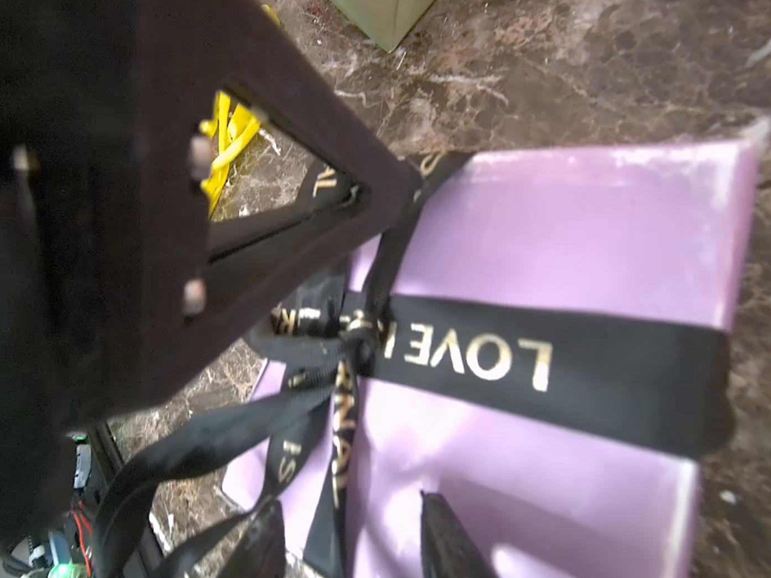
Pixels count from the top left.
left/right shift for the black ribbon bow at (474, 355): 3.2 cm right.
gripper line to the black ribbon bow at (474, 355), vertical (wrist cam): 3.2 cm up.
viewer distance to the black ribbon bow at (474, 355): 9.9 cm.
